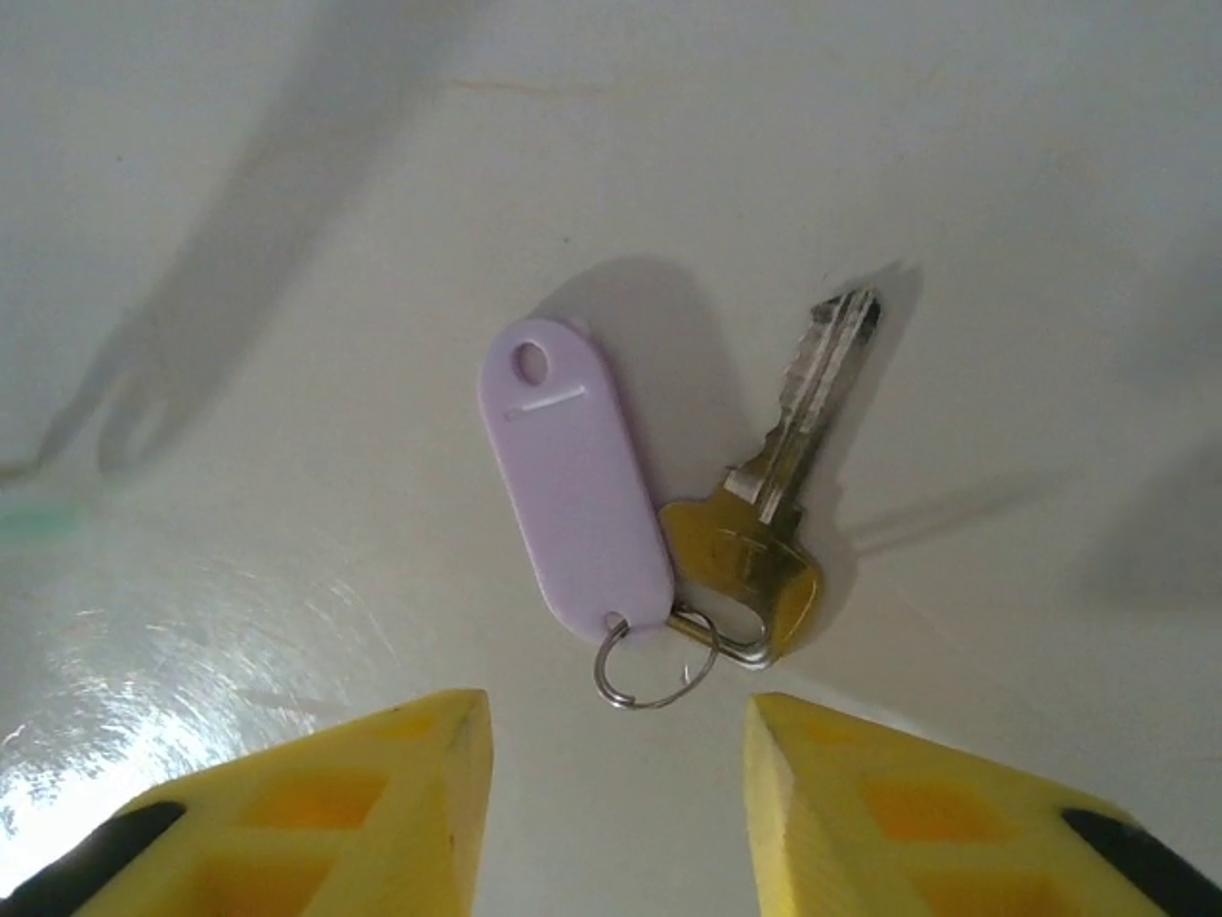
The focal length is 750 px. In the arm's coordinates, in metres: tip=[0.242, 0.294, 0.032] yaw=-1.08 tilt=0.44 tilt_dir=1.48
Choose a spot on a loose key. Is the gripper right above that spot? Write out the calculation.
Loose key: at (778, 470)
Spot straight below the gripper: (662, 661)
Gap right in the image ≈ 0.015 m
Gap up in the image ≈ 0.030 m
Image right, in the arm's axes = (cos(yaw), sin(yaw)) = (cos(-1.08), sin(-1.08)) = (0.471, -0.882)
Image up, in the arm's axes = (-sin(yaw), cos(yaw)) = (0.882, 0.471)
Move = gap right × image right + gap up × image up = 0.015 × (0.471, -0.882) + 0.030 × (0.882, 0.471) = (0.034, 0.001) m
Target = tip + move = (0.242, 0.294) + (0.034, 0.001) = (0.276, 0.295) m
Length of the move = √(0.034² + 0.001²) = 0.034 m
Lined up (within 0.02 m)? 0.034 ≥ 0.02, so no
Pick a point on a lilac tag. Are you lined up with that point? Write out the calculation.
Lilac tag: at (571, 480)
Spot straight below the gripper: (662, 661)
Gap right in the image ≈ -0.012 m
Gap up in the image ≈ 0.027 m
Image right, in the arm's axes = (cos(yaw), sin(yaw)) = (cos(-1.08), sin(-1.08)) = (0.471, -0.882)
Image up, in the arm's axes = (-sin(yaw), cos(yaw)) = (0.882, 0.471)
Move = gap right × image right + gap up × image up = -0.012 × (0.471, -0.882) + 0.027 × (0.882, 0.471) = (0.018, 0.023) m
Target = tip + move = (0.242, 0.294) + (0.018, 0.023) = (0.260, 0.317) m
Length of the move = √(0.018² + 0.023²) = 0.029 m
Lined up (within 0.02 m)? 0.029 ≥ 0.02, so no
